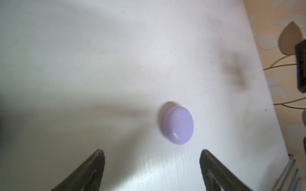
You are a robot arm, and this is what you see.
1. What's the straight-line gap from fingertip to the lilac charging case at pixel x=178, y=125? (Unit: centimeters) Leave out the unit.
7.0
